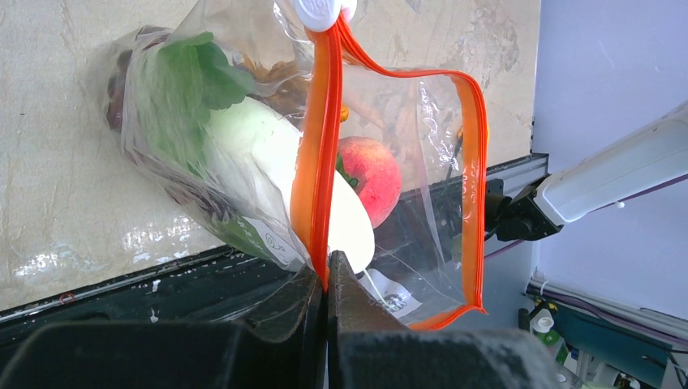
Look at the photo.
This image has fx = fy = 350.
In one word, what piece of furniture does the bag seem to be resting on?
Table
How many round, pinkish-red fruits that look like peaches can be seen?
Just one
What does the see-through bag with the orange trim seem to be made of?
Clear plastic
How much is the distance from the green-and-white cabbage at (243, 138) to the spot at (651, 271)? (in cm) Number only.
78.0
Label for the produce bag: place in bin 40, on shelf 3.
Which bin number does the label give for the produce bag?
The label says the produce bag goes in bin 40.
Estimate depth: the green-and-white cabbage at (243, 138). (in cm) Number only.
18.2
